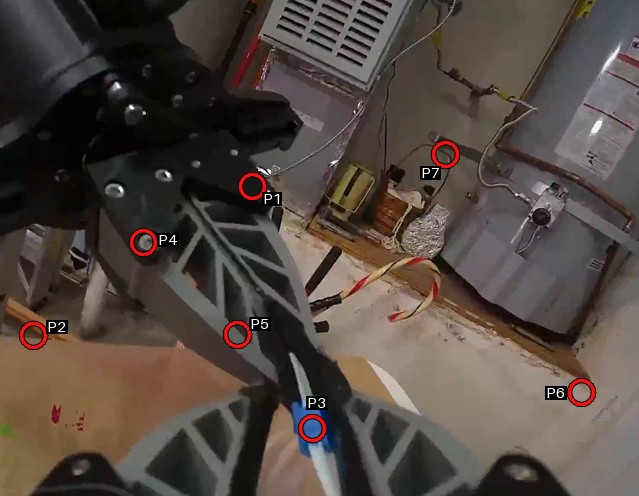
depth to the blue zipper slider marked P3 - 11 centimetres
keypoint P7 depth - 170 centimetres
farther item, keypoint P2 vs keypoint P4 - keypoint P2
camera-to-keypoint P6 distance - 131 centimetres
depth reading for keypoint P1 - 16 centimetres
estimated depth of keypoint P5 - 13 centimetres
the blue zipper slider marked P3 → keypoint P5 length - 4 centimetres
